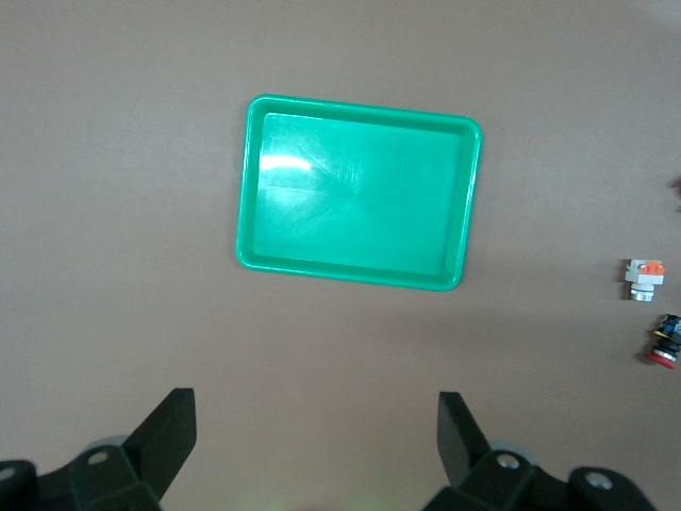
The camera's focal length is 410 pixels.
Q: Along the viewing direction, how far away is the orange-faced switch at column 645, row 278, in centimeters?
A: 60.6 centimeters
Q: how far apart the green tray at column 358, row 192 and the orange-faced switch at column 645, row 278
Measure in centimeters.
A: 44.5 centimeters
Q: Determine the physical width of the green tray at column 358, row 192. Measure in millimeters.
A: 337 millimeters
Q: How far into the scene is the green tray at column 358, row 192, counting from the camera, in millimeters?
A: 620 millimeters
